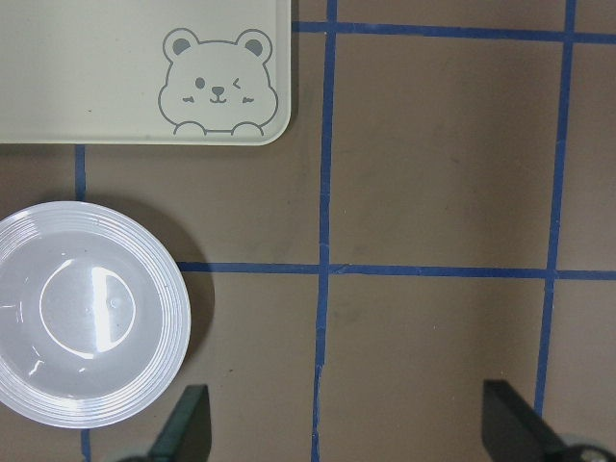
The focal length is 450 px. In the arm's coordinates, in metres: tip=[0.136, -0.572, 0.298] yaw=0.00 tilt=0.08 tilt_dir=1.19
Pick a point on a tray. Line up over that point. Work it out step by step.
Tray: pixel (97, 66)
Going straight down, the gripper lands at: (314, 275)
Offset right in the image ≈ -0.204 m
Offset up in the image ≈ 0.210 m
Image right, in the arm's axes = (cos(yaw), sin(yaw)) = (cos(0.00), sin(0.00)) = (1.000, 0.000)
Image up, in the arm's axes = (-sin(yaw), cos(yaw)) = (0.000, 1.000)
Move = offset right × image right + offset up × image up = -0.204 × (1.000, 0.000) + 0.210 × (0.000, 1.000) = (-0.204, 0.210) m
New position = tip + move = (0.136, -0.572) + (-0.204, 0.210) = (-0.068, -0.362) m
Length of the move = √((-0.204)² + 0.210²) = 0.293 m
Lined up to begin with (within 0.02 m)? 0.293 ≥ 0.02, so no
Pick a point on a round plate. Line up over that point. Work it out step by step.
Round plate: pixel (90, 312)
Going straight down, the gripper lands at: (314, 275)
Offset right in the image ≈ -0.228 m
Offset up in the image ≈ -0.031 m
Image right, in the arm's axes = (cos(yaw), sin(yaw)) = (cos(0.00), sin(0.00)) = (1.000, 0.000)
Image up, in the arm's axes = (-sin(yaw), cos(yaw)) = (0.000, 1.000)
Move = offset right × image right + offset up × image up = -0.228 × (1.000, 0.000) + (-0.031) × (0.000, 1.000) = (-0.228, -0.031) m
New position = tip + move = (0.136, -0.572) + (-0.228, -0.031) = (-0.092, -0.603) m
Length of the move = √((-0.228)² + (-0.031)²) = 0.230 m
Lined up to begin with (within 0.02 m)? 0.230 ≥ 0.02, so no
